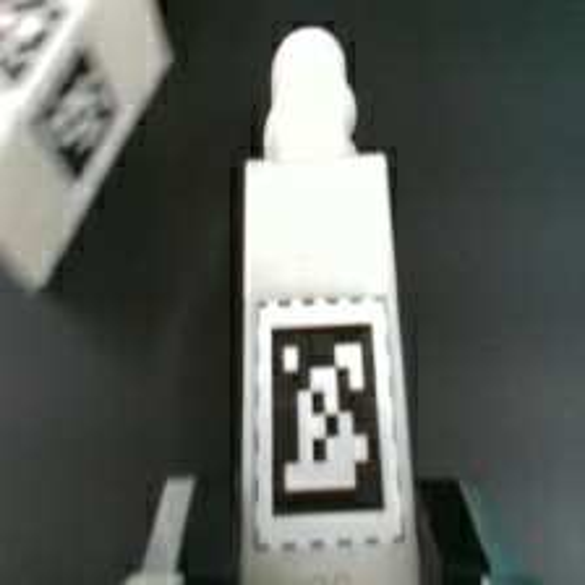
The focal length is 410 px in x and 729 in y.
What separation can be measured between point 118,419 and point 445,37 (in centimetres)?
12.8

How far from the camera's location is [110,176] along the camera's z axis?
0.136m

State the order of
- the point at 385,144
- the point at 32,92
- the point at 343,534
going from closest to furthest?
the point at 343,534, the point at 32,92, the point at 385,144

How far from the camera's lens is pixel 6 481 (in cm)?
11.6

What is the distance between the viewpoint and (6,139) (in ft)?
0.341

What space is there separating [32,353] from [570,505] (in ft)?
0.507

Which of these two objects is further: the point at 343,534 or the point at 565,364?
the point at 565,364

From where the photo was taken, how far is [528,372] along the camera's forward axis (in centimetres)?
11.8

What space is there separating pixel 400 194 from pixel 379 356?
0.061m

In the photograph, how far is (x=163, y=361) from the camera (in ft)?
0.402

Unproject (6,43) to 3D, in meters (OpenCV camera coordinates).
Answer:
(-0.077, -0.037, 0.109)

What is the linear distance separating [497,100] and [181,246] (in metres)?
0.107

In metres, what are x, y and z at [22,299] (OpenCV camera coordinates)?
(-0.085, 0.002, 0.128)

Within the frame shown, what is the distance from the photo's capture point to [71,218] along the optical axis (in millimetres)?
129

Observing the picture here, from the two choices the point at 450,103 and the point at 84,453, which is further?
the point at 450,103

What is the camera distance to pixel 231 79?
0.472 ft

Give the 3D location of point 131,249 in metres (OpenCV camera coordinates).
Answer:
(-0.052, -0.007, 0.131)

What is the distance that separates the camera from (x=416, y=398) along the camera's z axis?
11.8 cm

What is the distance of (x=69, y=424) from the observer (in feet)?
0.391

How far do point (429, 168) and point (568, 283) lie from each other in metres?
0.045

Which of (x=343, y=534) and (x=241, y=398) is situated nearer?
(x=343, y=534)

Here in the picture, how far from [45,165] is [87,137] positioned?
1.3cm

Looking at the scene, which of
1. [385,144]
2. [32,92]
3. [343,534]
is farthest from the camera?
[385,144]
